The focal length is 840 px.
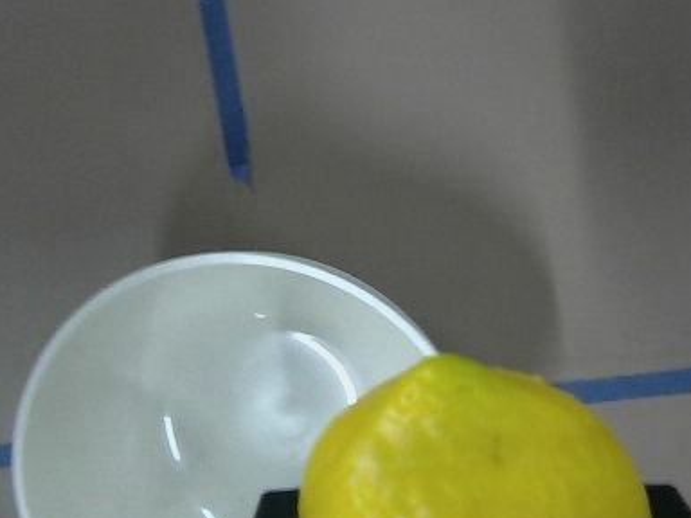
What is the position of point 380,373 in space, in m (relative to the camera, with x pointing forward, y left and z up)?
(0.320, -0.013, -0.043)

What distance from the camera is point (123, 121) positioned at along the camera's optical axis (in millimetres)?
323

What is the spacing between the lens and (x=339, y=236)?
0.322m

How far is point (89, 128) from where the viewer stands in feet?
1.069

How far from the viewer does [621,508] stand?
0.423 ft

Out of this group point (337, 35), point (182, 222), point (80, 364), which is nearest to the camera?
point (80, 364)

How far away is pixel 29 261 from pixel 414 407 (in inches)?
9.84

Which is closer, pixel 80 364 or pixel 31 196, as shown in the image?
pixel 80 364

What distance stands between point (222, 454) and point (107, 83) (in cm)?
15.3

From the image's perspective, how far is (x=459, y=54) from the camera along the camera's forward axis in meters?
0.300

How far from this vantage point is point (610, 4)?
289 millimetres

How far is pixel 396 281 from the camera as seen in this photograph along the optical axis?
0.322 m

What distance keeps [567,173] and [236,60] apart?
0.130 meters

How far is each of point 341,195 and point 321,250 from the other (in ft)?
0.077

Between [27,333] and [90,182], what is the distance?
69mm

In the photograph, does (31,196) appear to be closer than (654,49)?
No

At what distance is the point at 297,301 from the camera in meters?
0.321

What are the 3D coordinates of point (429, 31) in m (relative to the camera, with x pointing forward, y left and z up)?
(0.300, -0.030, 0.083)

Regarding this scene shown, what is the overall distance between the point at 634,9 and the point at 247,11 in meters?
0.140

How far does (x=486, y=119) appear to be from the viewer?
0.997 feet

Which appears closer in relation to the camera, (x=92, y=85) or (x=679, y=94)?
(x=679, y=94)

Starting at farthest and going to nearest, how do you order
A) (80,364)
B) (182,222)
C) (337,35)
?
1. (182,222)
2. (337,35)
3. (80,364)

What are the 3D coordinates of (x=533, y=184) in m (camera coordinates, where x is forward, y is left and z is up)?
(0.307, -0.070, 0.028)
